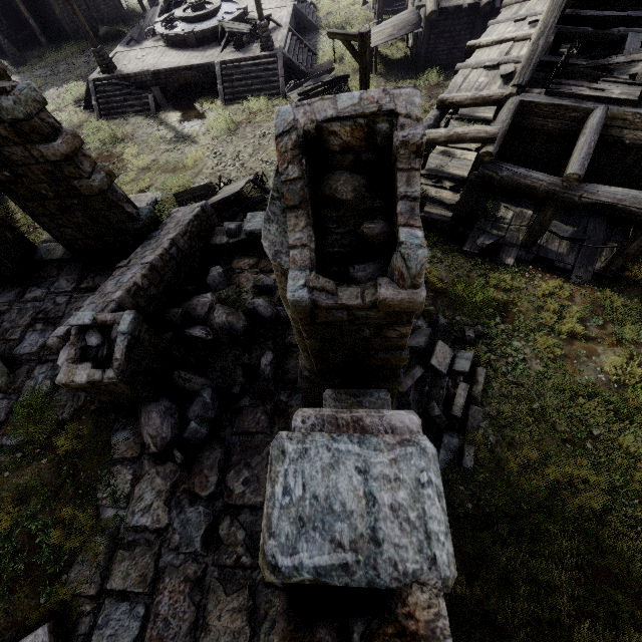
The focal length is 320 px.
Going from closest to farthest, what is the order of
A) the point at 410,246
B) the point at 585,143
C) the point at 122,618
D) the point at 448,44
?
the point at 410,246 → the point at 122,618 → the point at 585,143 → the point at 448,44

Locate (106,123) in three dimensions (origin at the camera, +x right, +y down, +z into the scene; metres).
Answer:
(-12.05, -11.09, 18.06)

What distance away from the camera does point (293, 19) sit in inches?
853

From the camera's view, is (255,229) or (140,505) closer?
(140,505)

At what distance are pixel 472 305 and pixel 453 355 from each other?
172cm

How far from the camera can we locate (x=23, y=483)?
22.2ft

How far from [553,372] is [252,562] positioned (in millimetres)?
7642

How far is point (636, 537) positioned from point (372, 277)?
673 centimetres

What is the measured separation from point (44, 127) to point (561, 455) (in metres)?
12.9

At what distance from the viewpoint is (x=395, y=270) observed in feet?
9.93

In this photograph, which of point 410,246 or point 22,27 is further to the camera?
point 22,27

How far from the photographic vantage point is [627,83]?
881 centimetres

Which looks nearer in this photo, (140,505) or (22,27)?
(140,505)

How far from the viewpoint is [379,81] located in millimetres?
18109

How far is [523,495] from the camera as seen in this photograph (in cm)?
607

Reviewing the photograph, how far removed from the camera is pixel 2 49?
2859 cm

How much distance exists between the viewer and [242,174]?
15.0 meters

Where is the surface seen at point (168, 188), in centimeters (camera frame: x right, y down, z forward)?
(-719, -624, 1508)

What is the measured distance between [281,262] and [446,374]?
5827 mm

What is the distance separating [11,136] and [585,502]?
13928 mm

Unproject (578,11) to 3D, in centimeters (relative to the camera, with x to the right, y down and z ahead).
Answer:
(949, -1141, 1184)

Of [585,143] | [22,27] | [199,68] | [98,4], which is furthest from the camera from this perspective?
[22,27]

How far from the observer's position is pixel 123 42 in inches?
875
